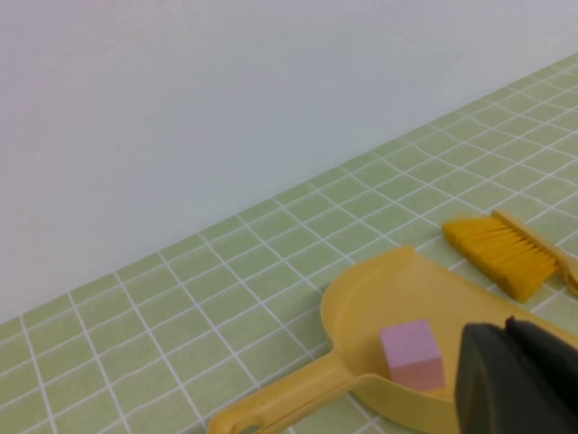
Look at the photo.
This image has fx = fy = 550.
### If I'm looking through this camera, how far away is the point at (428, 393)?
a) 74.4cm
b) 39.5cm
b

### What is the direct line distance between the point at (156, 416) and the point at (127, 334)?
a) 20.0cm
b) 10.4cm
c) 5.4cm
b

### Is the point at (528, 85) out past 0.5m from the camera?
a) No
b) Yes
b

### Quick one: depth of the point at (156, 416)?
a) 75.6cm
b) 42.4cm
b

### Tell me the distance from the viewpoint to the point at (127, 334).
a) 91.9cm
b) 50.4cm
b

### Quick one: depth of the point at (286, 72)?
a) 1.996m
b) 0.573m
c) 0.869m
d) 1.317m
b

